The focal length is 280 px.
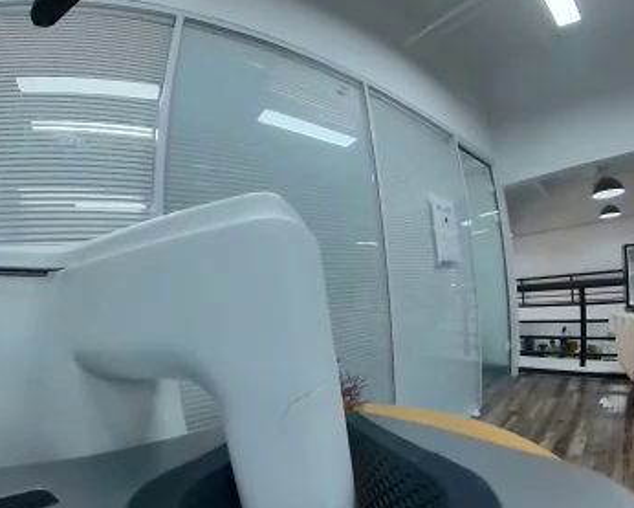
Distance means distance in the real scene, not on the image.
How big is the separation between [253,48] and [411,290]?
1521mm

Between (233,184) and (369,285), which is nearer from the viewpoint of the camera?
(233,184)

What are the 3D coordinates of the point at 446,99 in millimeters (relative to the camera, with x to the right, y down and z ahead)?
(1174, -1427, 2256)

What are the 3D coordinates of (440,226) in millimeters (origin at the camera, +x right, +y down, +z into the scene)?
(862, -199, 1843)

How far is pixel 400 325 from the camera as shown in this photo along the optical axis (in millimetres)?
1462

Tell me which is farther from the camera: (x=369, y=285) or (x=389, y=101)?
(x=389, y=101)

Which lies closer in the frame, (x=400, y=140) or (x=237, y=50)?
(x=237, y=50)

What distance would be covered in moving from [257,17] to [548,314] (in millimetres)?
4467

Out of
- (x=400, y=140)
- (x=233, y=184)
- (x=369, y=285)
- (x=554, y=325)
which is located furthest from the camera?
(x=554, y=325)

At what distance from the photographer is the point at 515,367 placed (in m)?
2.543

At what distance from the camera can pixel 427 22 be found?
7.139 feet

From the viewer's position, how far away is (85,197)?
72.3 centimetres

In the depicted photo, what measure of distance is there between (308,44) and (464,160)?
1.733 m

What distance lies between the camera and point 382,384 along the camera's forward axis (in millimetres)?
1333

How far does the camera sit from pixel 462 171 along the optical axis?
2212mm

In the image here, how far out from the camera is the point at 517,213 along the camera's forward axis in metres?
3.968

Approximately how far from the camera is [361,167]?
1450mm

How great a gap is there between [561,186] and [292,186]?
452.6 cm

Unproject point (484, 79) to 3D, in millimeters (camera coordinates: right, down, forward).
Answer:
(2042, -2174, 2830)

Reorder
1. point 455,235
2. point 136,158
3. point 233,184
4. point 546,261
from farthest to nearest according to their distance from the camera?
point 546,261 > point 455,235 > point 233,184 > point 136,158

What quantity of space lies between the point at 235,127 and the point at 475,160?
2.448 meters

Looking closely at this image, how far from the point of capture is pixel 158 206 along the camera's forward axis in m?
0.855

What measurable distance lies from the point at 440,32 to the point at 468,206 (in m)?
1.739
